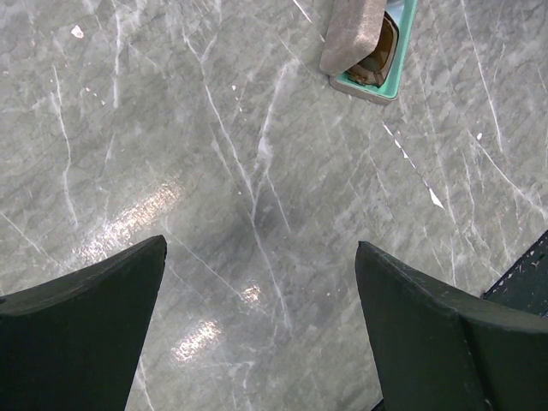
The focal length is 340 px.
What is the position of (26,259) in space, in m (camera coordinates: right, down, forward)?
(-0.197, 0.042, 0.264)

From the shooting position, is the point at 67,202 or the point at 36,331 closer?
the point at 36,331

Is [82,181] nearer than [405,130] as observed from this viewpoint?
Yes

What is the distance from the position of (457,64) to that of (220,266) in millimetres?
322

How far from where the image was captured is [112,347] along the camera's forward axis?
102 millimetres

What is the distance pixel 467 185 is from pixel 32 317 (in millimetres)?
383

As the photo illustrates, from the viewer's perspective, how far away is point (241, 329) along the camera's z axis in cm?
29.8

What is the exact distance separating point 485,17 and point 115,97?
391 mm

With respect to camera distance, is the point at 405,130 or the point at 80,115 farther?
the point at 405,130

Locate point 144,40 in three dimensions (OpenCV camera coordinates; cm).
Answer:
(-11.1, -14.4, 28.7)

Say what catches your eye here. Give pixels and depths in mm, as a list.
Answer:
- open case (352, 29): 249 mm

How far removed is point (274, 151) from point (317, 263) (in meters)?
0.112

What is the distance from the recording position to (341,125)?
323mm

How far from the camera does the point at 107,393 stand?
9.9 cm

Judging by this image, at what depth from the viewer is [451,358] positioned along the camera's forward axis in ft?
0.228

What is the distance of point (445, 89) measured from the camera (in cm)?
34.8

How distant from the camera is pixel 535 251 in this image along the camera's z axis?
36.6cm

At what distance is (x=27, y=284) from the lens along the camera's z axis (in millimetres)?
264
